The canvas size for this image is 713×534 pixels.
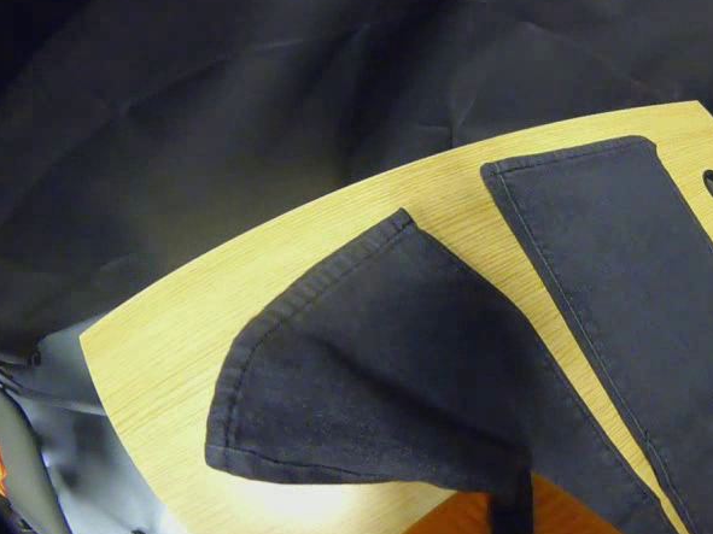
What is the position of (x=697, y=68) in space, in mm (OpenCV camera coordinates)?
(474, -401, 358)

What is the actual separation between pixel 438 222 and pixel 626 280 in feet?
0.550

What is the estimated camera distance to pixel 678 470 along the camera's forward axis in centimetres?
18.0

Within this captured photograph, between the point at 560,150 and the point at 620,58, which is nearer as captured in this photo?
the point at 560,150

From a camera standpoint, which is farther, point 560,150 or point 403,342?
point 560,150

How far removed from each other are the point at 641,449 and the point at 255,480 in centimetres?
27.8

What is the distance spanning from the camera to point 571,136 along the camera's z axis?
0.328 metres

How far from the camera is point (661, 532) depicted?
0.158m

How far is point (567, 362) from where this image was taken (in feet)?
0.768

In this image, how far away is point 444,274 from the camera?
260 millimetres

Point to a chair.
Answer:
(15, 446)

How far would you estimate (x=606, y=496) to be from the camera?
18.3 cm

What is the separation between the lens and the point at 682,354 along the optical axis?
22.8 cm

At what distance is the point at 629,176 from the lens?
1.003 ft

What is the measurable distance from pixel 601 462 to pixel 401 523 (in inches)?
5.93

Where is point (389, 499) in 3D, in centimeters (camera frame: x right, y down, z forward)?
(0.6, 15.7, 19.7)

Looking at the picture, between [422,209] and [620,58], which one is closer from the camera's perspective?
[422,209]

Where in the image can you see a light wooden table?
(152, 350)

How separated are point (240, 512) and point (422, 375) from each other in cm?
16.6
